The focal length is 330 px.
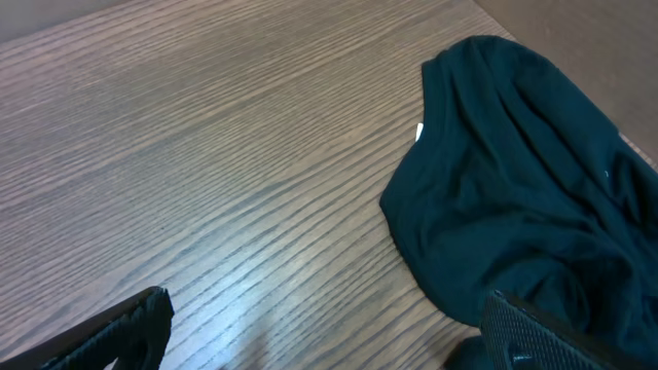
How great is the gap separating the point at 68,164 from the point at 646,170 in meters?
0.49

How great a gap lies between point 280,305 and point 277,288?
0.041 feet

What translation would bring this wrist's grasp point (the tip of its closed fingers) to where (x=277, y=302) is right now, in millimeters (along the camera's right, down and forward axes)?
(-35, 52, 147)

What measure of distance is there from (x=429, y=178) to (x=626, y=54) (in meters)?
0.23

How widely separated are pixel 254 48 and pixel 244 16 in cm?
4.7

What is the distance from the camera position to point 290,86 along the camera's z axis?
32.4 centimetres

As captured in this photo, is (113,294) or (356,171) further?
(356,171)

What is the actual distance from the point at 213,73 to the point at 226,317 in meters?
0.22

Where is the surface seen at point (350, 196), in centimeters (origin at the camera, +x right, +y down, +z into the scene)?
(2.0, 1.1, 28.4)

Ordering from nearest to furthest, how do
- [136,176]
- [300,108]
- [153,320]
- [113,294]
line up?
[153,320] < [113,294] < [136,176] < [300,108]

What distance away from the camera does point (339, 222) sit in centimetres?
27.3

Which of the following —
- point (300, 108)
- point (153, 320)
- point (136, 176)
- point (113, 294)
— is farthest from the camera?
point (300, 108)

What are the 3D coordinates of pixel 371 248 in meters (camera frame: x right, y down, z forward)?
(0.037, 0.052, 0.267)

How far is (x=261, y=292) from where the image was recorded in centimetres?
24.4

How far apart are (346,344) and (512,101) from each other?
0.906ft

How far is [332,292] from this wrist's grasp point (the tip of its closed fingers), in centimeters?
16.2

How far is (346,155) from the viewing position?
0.30 metres

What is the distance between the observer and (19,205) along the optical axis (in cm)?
24.8

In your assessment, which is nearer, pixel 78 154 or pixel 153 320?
pixel 153 320

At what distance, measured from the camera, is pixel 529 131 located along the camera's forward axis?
1.035 feet

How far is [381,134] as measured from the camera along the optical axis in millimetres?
314

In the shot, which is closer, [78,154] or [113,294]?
[113,294]

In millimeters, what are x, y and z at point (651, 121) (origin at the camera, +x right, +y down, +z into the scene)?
(315, -60, 320)

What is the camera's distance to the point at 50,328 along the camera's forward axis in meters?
0.22

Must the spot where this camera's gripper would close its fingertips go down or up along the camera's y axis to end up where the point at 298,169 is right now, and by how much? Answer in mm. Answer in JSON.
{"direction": "up", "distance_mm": 47}

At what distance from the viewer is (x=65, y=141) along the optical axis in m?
0.27

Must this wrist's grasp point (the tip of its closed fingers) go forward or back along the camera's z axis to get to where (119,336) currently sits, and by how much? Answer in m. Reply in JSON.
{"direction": "back", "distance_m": 0.022}
